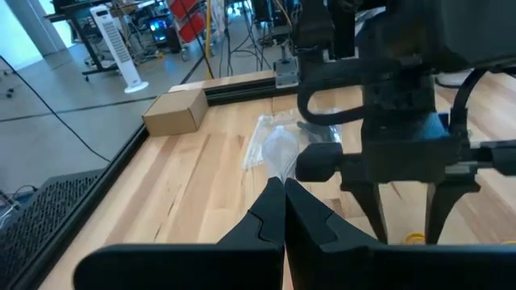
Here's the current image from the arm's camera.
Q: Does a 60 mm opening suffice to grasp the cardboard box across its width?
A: no
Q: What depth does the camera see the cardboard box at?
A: 516 mm from the camera.
